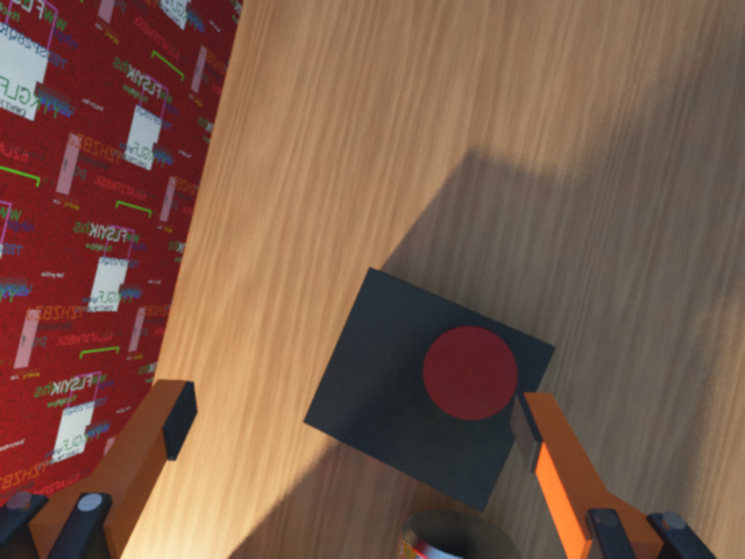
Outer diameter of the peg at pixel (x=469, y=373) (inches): 1.9
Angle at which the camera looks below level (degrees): 80
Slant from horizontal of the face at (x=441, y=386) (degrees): 0
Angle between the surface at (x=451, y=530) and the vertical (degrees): 0
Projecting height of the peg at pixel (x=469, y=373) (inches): 0.4
